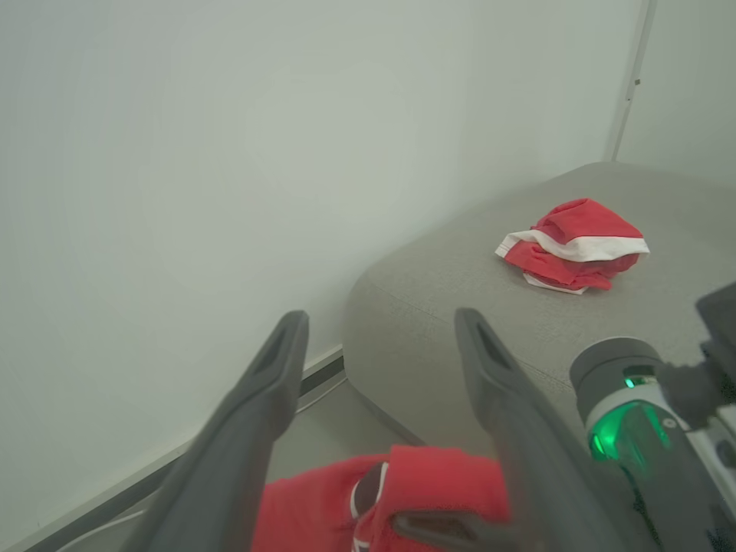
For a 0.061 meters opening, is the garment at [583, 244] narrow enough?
Nope.
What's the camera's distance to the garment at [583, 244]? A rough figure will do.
Approx. 46 centimeters.
